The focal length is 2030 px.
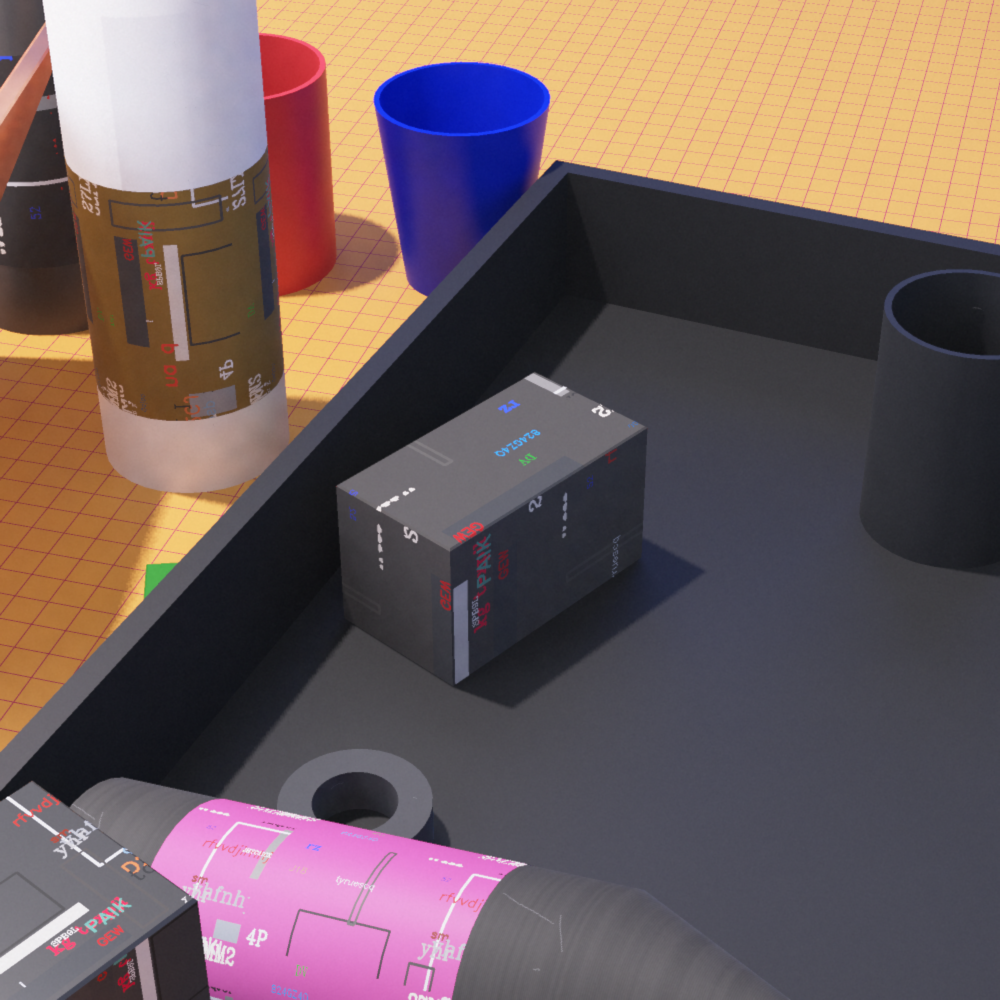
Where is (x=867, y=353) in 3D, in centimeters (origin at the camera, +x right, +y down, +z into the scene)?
(18.7, -7.4, 103.3)

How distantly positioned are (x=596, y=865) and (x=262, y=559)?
18.7 cm

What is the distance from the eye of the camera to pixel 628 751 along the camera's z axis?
0.797 meters

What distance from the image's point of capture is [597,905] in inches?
23.04

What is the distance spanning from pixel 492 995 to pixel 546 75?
86.3cm

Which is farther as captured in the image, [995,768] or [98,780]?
[995,768]

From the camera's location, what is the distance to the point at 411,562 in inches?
31.88

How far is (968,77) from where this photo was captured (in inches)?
52.13

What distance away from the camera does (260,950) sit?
606 mm

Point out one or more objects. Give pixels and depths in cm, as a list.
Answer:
- cup (457, 168): 103.0 cm

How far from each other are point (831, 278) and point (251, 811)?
0.491 metres

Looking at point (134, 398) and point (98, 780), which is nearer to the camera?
point (98, 780)

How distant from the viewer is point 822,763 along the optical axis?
2.594 ft

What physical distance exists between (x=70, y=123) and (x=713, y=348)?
1.165 feet

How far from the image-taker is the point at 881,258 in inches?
39.39

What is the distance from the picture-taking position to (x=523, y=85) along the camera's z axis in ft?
3.541

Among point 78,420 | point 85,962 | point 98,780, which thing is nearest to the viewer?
point 85,962

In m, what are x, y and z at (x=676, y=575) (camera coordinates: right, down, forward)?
(0.077, 0.033, 0.888)
